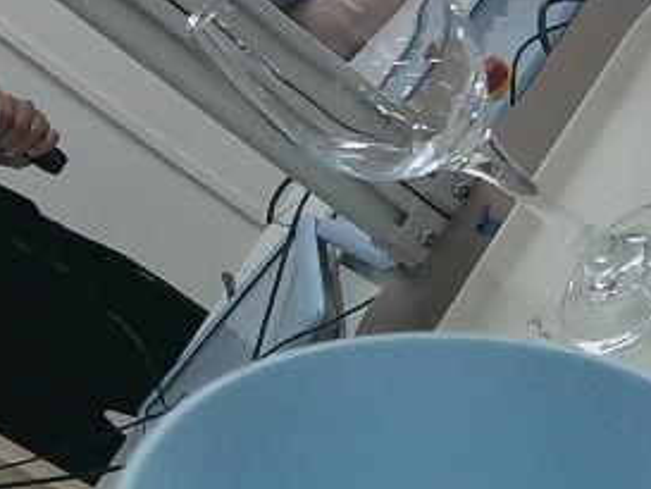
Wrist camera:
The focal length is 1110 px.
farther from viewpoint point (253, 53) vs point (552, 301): point (552, 301)
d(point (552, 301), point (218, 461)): 12.9 inches
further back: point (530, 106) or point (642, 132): point (530, 106)
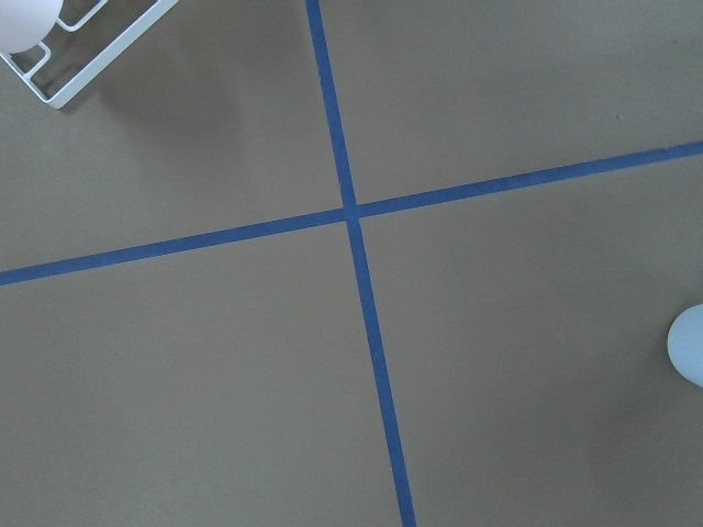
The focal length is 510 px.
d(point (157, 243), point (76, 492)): 7.6 inches
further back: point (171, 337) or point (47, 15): point (171, 337)
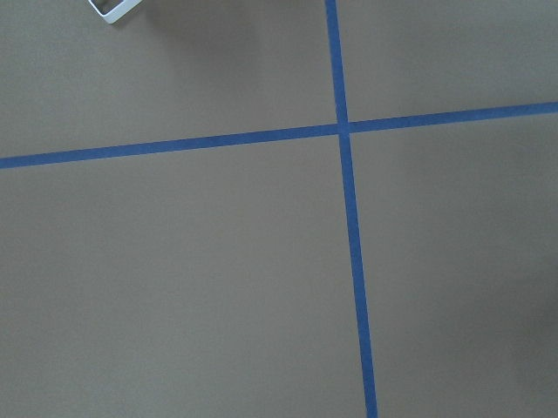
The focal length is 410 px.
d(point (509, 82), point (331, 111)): 6.3 inches
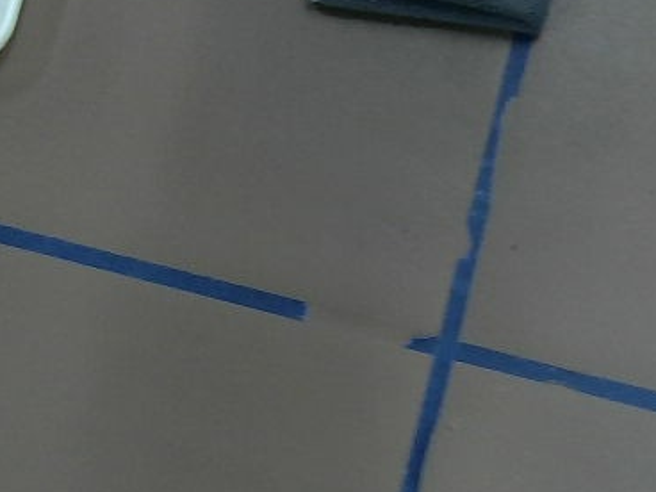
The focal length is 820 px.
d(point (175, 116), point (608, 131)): 8.7 inches
